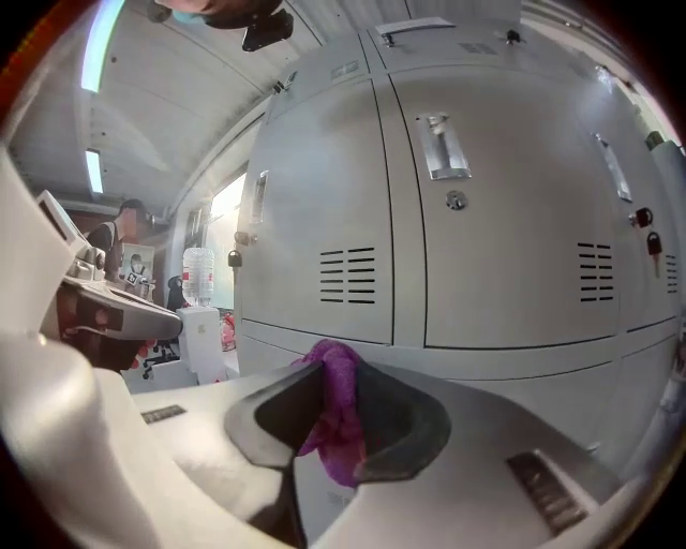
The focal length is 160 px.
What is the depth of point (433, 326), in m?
0.134
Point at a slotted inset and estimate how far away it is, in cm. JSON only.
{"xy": [346, 271], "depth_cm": 17.4}
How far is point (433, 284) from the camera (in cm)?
13.6
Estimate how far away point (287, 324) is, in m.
0.209
